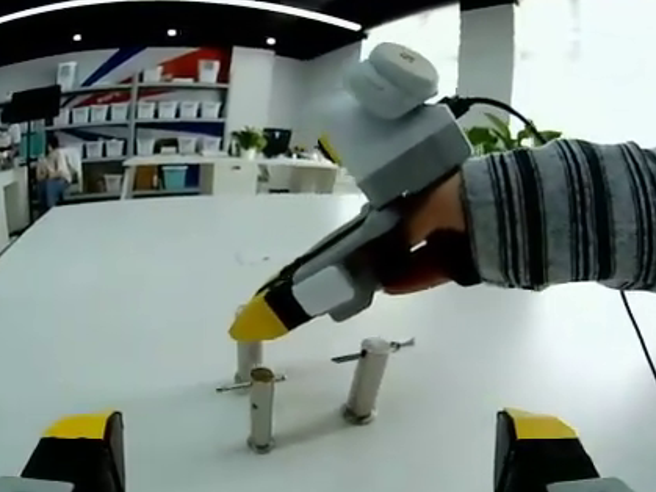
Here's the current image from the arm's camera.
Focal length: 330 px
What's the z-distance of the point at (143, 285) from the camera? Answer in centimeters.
37 centimeters
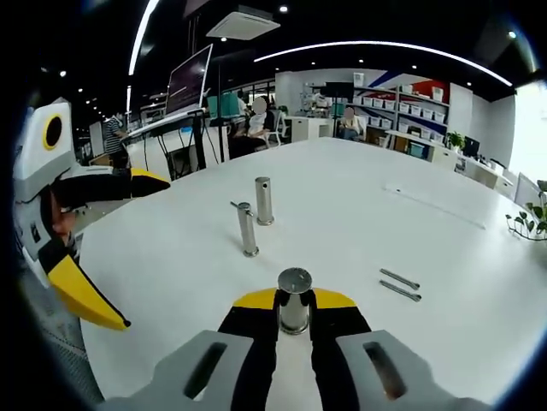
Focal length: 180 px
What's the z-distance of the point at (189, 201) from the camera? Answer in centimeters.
31 centimeters
